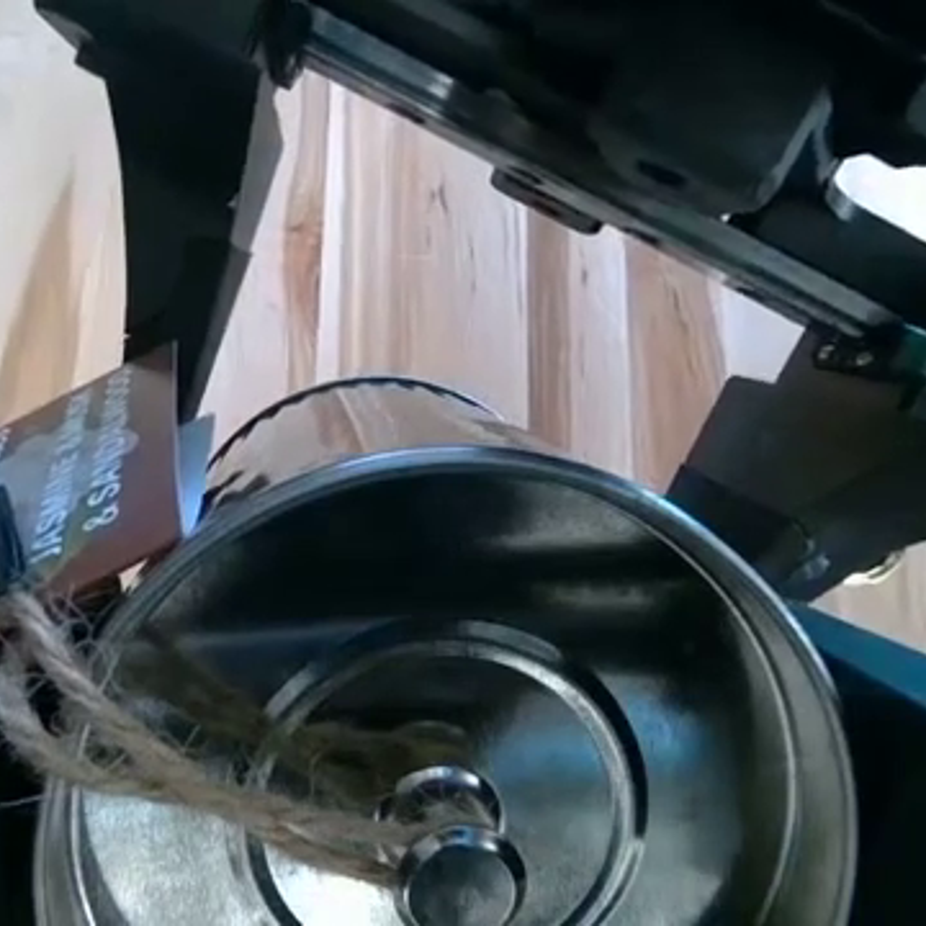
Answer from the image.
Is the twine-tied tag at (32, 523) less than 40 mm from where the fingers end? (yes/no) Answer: no
